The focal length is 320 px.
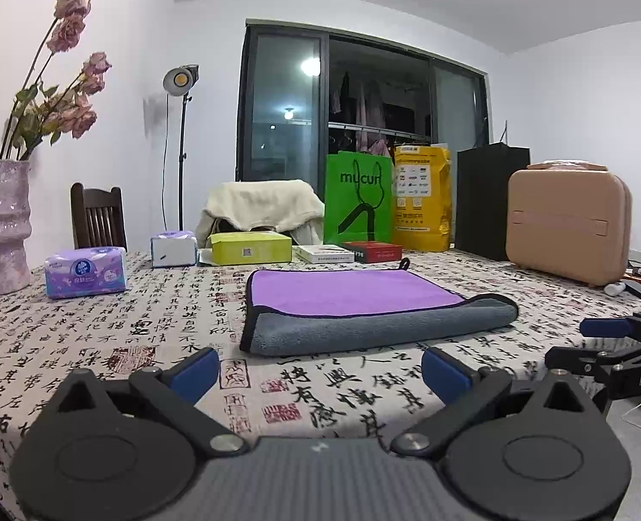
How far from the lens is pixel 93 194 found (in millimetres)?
946

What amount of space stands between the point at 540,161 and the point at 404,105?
1.687m

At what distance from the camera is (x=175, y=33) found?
1.741m

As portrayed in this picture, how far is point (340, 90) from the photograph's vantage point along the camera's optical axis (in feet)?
11.005

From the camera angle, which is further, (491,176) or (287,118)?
(287,118)

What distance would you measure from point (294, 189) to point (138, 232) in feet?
2.928

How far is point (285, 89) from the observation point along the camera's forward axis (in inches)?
86.90

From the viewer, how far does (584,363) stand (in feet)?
0.489

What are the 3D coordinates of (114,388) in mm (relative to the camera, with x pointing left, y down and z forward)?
(62, 38, 75)

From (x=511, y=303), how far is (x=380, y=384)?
0.682ft

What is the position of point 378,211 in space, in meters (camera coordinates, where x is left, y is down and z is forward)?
(-0.160, -0.136, 0.871)

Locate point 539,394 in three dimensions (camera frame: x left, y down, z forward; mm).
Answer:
(-59, 36, 65)

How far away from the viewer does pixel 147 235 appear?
1.685 metres

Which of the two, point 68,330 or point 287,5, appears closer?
point 68,330

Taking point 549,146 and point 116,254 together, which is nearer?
point 116,254

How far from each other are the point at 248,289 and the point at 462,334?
11.40 inches

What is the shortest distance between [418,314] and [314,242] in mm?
1413

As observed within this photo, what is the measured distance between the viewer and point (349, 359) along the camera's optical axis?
255mm

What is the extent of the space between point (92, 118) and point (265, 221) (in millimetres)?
1204

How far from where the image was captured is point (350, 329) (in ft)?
0.903

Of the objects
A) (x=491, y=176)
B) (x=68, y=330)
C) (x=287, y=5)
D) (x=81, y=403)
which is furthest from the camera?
(x=287, y=5)

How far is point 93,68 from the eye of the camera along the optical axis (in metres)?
0.439

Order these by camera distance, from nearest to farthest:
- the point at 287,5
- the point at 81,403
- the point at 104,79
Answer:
1. the point at 81,403
2. the point at 104,79
3. the point at 287,5
